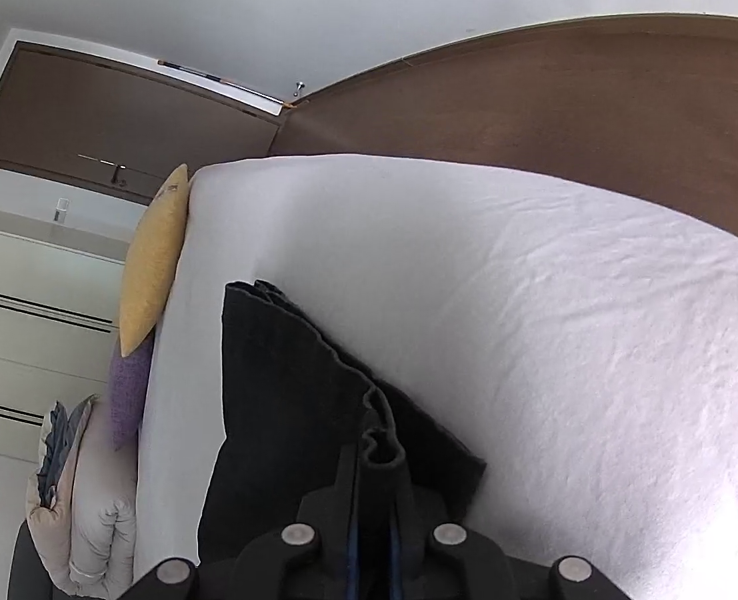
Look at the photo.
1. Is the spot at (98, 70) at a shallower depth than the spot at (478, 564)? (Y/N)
N
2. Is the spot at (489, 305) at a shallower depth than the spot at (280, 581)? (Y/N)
N
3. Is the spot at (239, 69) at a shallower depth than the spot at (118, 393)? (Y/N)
N
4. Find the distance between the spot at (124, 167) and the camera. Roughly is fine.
2419 mm
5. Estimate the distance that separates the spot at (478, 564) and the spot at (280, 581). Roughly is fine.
36 mm
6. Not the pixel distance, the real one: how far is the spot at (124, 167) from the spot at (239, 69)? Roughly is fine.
1058 mm
